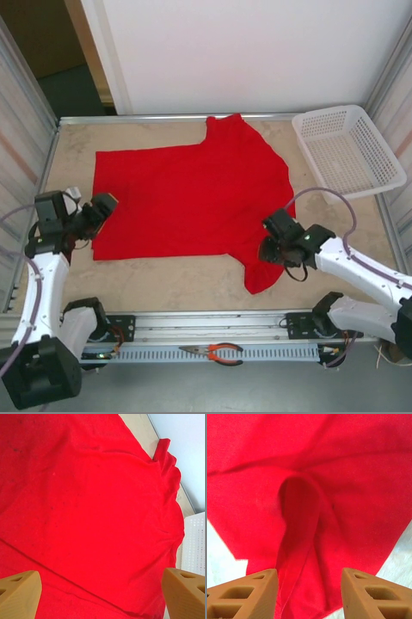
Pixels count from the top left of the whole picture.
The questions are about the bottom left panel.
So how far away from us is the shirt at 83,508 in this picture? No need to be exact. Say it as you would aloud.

Eleven inches

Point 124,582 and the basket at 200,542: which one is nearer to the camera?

Point 124,582

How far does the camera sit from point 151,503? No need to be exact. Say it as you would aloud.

Nineteen inches

